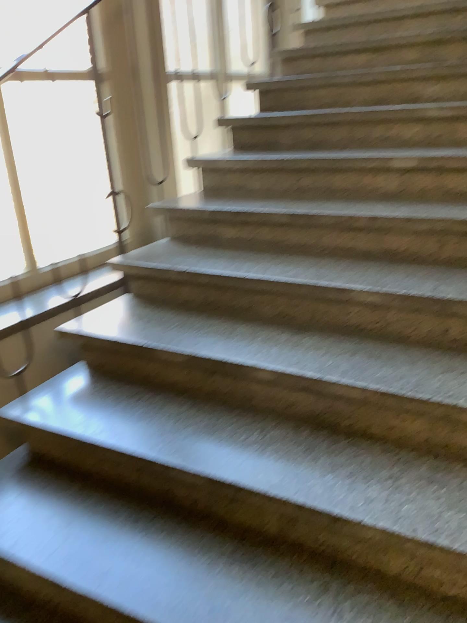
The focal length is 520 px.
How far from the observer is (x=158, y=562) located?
1277 mm

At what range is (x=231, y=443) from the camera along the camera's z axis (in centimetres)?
143

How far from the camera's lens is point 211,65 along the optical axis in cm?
359

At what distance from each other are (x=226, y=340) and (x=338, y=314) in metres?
0.38

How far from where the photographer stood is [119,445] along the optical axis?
146cm

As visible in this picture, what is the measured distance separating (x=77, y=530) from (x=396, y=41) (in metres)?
2.69

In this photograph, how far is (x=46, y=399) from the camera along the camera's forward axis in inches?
70.4

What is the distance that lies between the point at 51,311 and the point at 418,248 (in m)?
1.45

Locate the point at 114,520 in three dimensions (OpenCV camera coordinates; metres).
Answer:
(-0.32, 0.59, 1.41)

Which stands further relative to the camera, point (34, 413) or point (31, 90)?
point (31, 90)

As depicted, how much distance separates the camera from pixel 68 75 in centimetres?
174

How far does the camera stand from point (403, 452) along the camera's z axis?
4.52 feet

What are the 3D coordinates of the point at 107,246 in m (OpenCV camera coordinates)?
(-0.65, -0.30, 2.67)

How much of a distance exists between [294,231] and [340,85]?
1.20 m

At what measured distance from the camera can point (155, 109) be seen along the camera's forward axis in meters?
2.58

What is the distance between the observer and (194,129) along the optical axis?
10.4 feet

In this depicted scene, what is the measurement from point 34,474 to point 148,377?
0.46 m

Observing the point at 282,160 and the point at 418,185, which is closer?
the point at 418,185

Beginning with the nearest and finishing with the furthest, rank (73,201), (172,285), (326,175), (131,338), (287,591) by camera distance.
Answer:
(287,591) → (131,338) → (172,285) → (326,175) → (73,201)

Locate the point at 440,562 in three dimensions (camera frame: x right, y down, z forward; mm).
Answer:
(451, 559, 1125)

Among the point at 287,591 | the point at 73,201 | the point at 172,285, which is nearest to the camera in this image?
the point at 287,591

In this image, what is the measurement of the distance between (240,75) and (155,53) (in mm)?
812
